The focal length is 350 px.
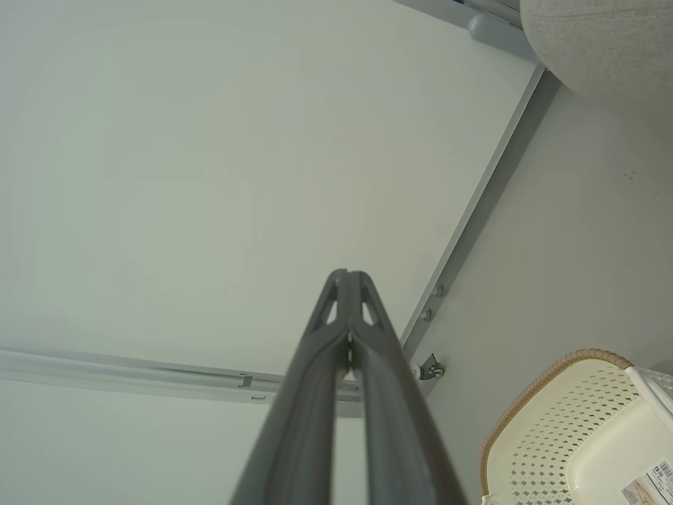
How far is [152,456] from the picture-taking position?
72.4 cm

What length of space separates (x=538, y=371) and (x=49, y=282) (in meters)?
1.052

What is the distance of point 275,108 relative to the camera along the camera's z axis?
63.8 centimetres

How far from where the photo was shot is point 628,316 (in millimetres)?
470

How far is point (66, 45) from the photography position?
55.2 cm

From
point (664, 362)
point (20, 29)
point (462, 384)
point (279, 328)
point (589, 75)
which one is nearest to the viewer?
point (589, 75)

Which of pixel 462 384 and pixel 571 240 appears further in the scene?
pixel 462 384

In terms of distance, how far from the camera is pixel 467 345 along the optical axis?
0.806 m

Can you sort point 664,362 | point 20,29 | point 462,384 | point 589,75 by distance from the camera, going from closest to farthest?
point 589,75
point 664,362
point 20,29
point 462,384

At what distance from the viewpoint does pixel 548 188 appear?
650 millimetres

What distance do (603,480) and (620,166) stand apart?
45.5 cm

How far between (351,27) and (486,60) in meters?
0.254

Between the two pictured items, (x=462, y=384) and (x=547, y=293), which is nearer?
(x=547, y=293)

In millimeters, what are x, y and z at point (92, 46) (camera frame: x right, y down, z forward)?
(-408, -345, 558)

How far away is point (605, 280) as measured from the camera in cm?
51.3

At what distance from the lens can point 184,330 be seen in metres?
0.901

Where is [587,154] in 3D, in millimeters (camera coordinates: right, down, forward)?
(431, -168, 579)

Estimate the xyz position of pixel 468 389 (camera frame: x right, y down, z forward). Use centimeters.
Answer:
(29.8, 31.0, 77.5)

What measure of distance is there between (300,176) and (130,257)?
16.99 inches

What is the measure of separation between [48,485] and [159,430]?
0.696 feet

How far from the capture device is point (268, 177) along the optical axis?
2.316ft

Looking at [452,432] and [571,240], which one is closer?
[571,240]

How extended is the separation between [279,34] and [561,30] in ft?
1.510
